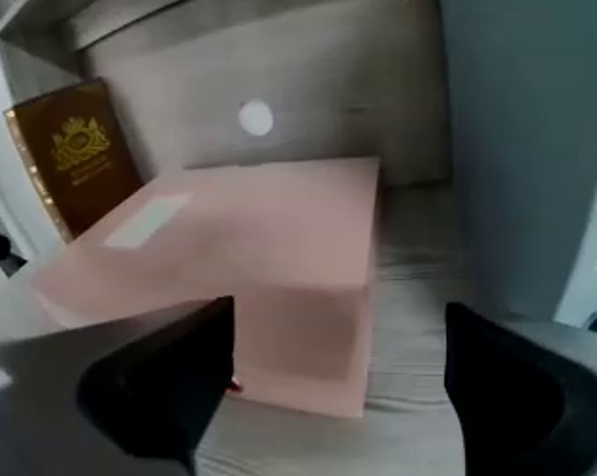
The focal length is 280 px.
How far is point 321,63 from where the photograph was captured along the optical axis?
276 mm

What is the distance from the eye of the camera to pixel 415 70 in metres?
0.249

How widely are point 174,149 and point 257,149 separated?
146 mm

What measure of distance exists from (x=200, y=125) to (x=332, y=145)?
0.193 meters

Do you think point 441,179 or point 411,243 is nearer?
point 411,243

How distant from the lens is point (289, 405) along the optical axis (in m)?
0.177

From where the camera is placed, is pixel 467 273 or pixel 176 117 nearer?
pixel 467 273

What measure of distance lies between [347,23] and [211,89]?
0.195 metres

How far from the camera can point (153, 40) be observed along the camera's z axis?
0.310 m

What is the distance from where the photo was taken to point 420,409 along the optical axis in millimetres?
153

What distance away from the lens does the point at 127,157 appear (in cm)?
44.6

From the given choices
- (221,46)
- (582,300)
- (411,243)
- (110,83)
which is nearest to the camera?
(582,300)

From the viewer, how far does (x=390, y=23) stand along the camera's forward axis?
0.738 ft

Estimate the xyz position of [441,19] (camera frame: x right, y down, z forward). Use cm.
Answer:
(14.1, -21.4, 20.6)

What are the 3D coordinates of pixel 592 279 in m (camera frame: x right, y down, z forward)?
(0.100, 0.021, 0.072)

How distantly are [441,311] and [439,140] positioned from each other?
0.663ft

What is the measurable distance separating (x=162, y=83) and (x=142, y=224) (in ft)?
0.709

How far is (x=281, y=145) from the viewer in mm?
361

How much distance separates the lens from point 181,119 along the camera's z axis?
0.380m

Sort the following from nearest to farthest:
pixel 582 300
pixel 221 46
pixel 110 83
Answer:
pixel 582 300
pixel 221 46
pixel 110 83

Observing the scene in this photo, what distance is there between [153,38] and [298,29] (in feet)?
0.690

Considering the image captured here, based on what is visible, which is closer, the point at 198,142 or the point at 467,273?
the point at 467,273

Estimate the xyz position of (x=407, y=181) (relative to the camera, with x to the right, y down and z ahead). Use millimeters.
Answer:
(138, -68, 338)
